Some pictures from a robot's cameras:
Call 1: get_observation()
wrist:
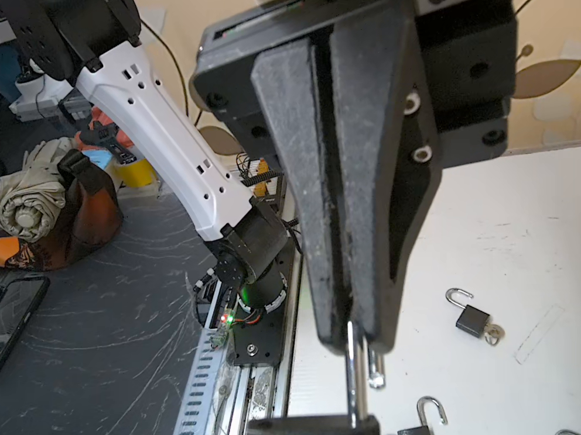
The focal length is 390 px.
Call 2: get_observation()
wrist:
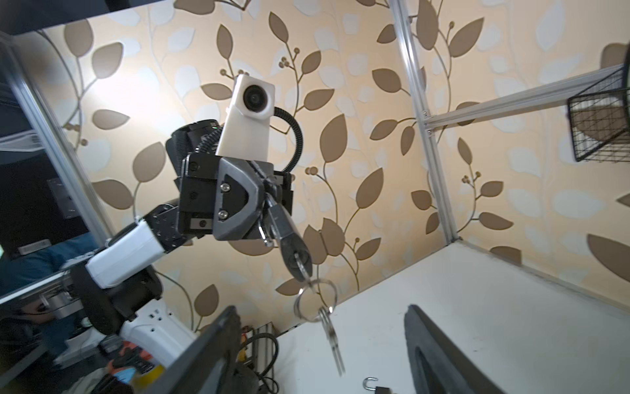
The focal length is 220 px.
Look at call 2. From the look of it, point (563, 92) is 41.5 cm from the camera.
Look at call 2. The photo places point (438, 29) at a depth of 63.7 cm.
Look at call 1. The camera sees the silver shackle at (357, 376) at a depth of 9.4 cm.
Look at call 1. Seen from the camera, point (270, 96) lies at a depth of 11.5 cm.
